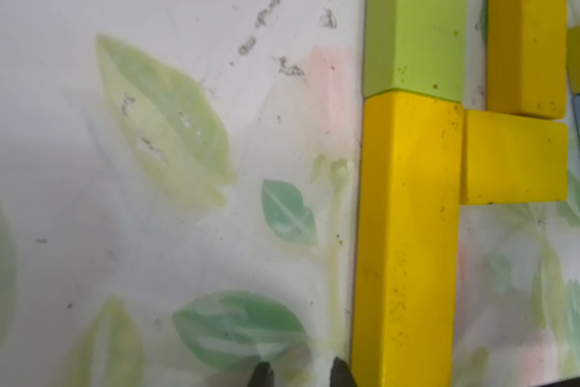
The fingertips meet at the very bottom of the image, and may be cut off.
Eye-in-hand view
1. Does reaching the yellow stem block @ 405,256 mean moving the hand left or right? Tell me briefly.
I'd say right.
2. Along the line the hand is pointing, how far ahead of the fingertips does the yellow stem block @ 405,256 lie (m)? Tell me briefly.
The yellow stem block @ 405,256: 0.019 m.
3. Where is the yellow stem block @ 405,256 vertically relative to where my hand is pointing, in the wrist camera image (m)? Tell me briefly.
That's 0.025 m up, gripper frame.
